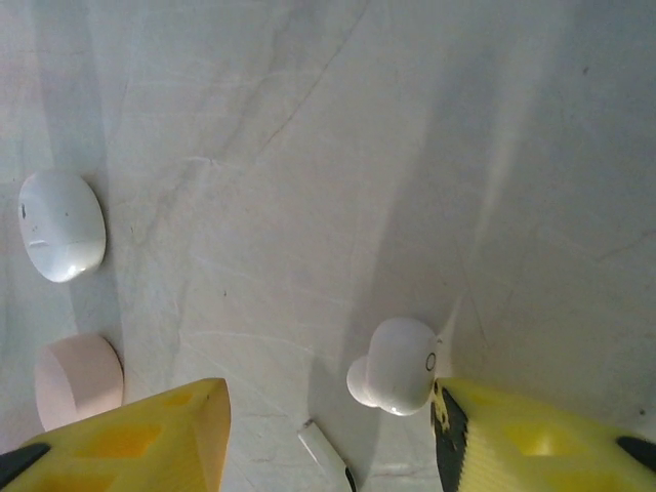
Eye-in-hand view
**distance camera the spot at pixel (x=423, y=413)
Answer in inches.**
The camera is 3.9 in from the spot at pixel (x=423, y=413).

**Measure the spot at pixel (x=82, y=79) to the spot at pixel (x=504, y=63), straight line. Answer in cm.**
Around 16.3 cm.

